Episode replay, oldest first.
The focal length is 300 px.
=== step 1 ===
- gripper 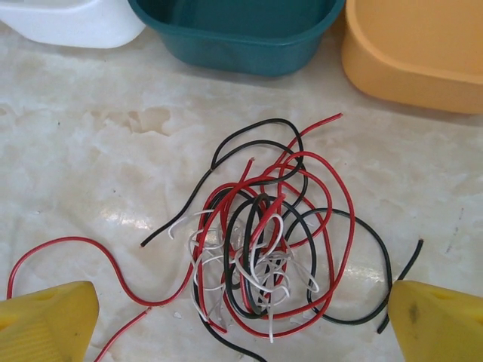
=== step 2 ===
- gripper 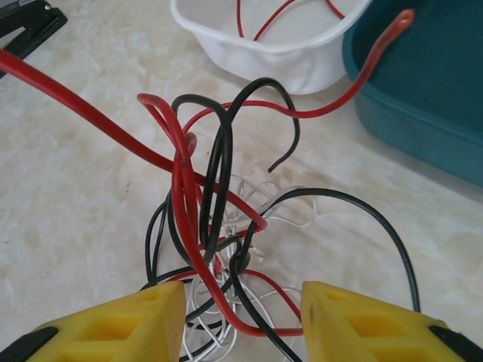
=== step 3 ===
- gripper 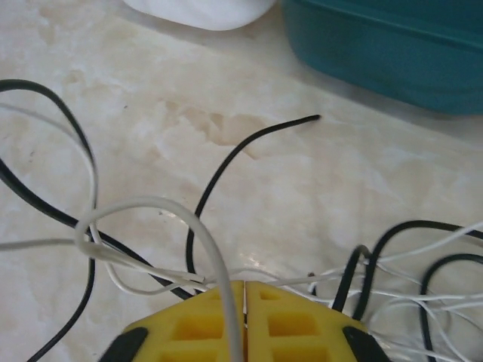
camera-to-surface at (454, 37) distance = 11.0 cm
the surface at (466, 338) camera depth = 13.3 cm
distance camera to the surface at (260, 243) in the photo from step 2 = 21.5 cm
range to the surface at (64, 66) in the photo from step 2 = 36.5 cm
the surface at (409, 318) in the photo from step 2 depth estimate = 6.7 cm
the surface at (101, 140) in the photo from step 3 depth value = 21.1 cm
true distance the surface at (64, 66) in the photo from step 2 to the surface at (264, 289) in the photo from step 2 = 36.0 cm
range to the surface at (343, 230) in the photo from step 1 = 23.6 cm
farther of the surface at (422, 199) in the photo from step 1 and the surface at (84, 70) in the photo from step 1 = the surface at (84, 70) in the photo from step 1
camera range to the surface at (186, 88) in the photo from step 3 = 21.0 cm
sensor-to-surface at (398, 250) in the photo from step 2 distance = 18.7 cm
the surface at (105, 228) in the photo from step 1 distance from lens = 25.2 cm
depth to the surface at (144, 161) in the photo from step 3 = 19.8 cm
